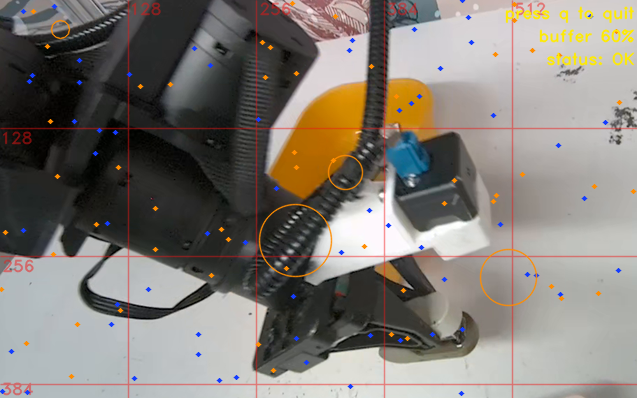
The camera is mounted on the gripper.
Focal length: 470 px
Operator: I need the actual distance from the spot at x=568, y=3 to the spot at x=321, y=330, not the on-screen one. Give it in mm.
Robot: 521 mm
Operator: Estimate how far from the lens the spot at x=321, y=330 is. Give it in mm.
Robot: 230 mm
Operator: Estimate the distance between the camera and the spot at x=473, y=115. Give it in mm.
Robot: 502 mm
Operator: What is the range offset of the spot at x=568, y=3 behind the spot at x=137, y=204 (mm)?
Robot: 309 mm
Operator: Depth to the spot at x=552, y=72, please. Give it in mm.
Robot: 481 mm
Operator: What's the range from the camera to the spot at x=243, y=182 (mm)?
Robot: 216 mm
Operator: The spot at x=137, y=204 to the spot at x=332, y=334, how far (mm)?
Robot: 103 mm
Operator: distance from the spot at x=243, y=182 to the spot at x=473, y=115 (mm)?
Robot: 361 mm
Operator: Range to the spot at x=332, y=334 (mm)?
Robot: 233 mm
